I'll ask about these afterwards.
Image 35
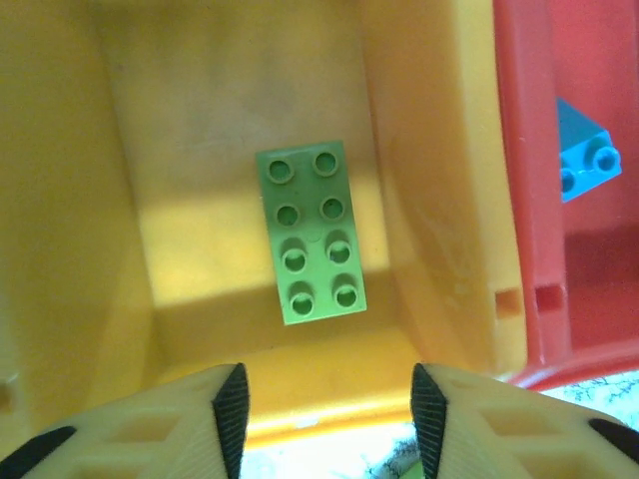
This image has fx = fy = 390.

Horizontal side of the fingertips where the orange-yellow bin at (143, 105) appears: left
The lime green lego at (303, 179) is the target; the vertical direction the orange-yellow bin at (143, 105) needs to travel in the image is down.
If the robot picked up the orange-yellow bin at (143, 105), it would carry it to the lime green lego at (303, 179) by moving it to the right in the frame.
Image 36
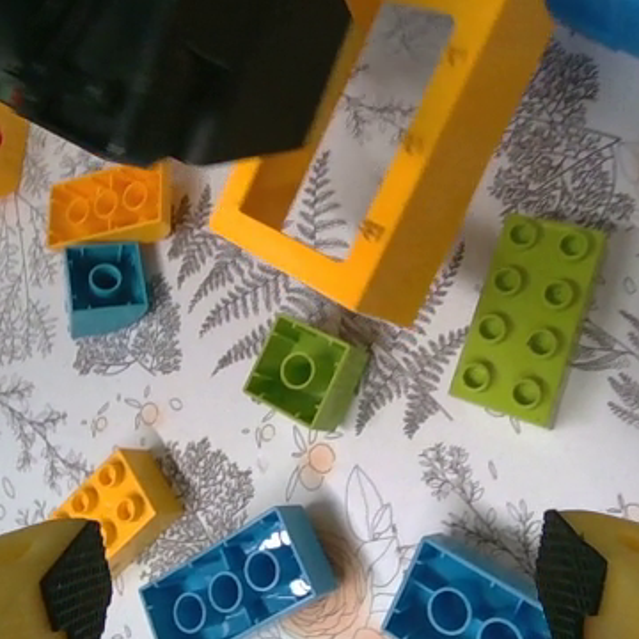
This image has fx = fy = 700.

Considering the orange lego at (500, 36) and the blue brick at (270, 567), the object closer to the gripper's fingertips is the orange lego.
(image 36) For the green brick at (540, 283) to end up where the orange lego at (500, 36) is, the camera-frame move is 24 millimetres to the left, 62 millimetres up and 44 millimetres back.
